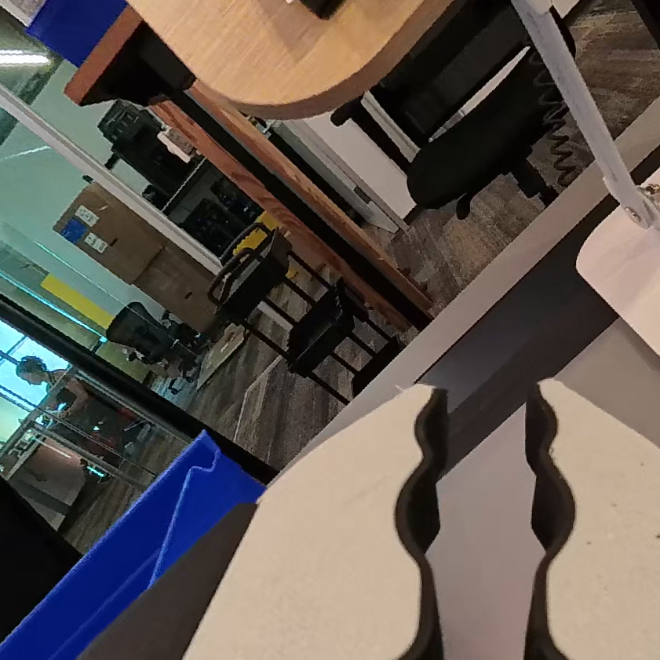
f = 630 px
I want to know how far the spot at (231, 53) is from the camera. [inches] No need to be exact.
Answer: 9 inches
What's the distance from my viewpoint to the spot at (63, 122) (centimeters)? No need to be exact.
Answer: 539 centimeters
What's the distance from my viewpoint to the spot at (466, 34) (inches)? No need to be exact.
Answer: 73 inches
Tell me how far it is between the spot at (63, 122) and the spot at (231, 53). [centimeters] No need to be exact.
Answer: 556 centimeters
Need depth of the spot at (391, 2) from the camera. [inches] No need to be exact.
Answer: 8 inches
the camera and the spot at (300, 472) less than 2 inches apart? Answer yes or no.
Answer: No
